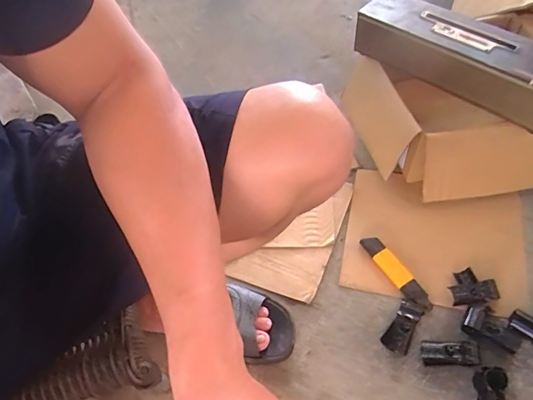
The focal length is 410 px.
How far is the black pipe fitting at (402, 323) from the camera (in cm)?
63.5
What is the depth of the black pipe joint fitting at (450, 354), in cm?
61.1
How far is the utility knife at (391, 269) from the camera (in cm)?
69.4
